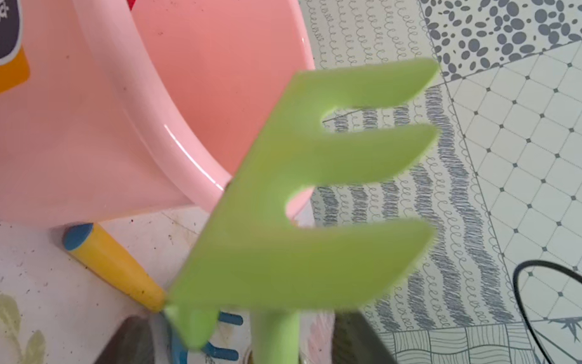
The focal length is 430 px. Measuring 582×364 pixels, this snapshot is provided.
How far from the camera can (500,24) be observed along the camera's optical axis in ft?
2.357

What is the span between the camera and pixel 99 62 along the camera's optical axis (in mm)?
125

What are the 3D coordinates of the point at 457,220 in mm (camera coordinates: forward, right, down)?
(755, 265, 49)

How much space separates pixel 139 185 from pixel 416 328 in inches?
27.34

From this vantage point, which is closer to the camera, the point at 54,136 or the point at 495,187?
the point at 54,136

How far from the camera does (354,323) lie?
0.097 m

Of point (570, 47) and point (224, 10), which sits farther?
point (570, 47)

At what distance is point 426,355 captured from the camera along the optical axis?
78.3 cm

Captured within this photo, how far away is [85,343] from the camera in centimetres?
30.9

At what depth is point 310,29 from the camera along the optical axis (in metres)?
0.854

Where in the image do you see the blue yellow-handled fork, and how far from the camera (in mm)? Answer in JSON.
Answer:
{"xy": [112, 265], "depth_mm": 316}

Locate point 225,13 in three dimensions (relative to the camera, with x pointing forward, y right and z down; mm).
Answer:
(310, -51, -122)

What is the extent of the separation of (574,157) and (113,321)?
0.669m

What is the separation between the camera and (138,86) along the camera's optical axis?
0.426ft

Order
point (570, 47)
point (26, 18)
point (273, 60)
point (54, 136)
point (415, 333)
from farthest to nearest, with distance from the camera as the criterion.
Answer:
point (415, 333), point (570, 47), point (273, 60), point (54, 136), point (26, 18)

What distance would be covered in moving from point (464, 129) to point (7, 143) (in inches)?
27.65

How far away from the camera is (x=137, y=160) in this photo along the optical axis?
16.6cm

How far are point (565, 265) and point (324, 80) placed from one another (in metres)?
0.719
